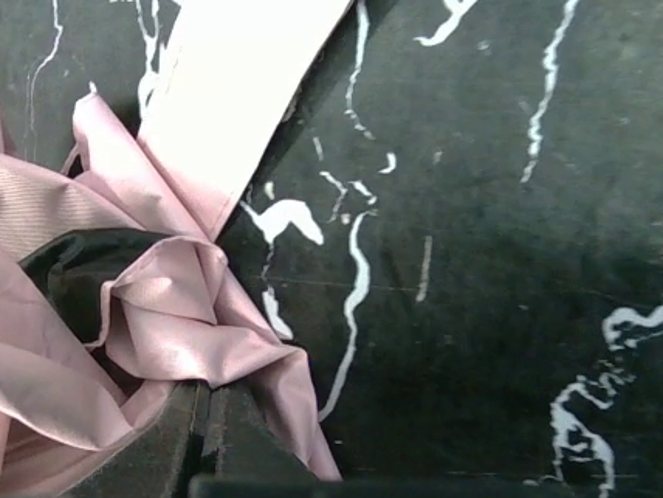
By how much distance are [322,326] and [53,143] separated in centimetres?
9.3

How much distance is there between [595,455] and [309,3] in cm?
8.5

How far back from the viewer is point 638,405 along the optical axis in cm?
10.0

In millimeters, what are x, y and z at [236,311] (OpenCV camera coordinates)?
(-20, 13, 138)

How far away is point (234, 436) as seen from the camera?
99 millimetres

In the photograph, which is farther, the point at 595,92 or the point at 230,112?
the point at 230,112

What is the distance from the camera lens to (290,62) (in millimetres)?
120

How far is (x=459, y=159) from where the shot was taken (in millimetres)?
109

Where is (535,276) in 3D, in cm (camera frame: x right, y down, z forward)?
(3.0, 0.4, 10.6)

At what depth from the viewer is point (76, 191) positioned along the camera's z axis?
0.137m

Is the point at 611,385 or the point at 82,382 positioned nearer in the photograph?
the point at 611,385

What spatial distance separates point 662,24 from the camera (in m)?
0.091

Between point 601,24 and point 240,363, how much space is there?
0.268 feet

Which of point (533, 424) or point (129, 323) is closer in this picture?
point (533, 424)

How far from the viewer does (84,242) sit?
138 mm

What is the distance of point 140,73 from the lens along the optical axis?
0.483 ft

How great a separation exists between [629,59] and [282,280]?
0.231 ft

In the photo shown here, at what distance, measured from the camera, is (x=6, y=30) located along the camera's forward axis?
0.174 meters

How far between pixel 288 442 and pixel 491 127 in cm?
7.0

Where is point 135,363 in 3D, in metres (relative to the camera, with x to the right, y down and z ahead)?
(-0.041, 0.024, 0.135)

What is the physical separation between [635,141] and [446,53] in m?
0.030
